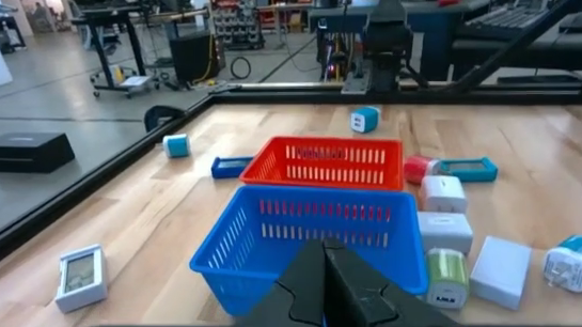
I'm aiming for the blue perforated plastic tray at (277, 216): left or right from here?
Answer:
Left.
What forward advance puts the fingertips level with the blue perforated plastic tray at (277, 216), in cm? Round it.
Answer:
20 centimetres.
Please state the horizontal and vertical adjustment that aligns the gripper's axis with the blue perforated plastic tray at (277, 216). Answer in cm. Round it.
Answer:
Left by 2 centimetres and down by 8 centimetres.
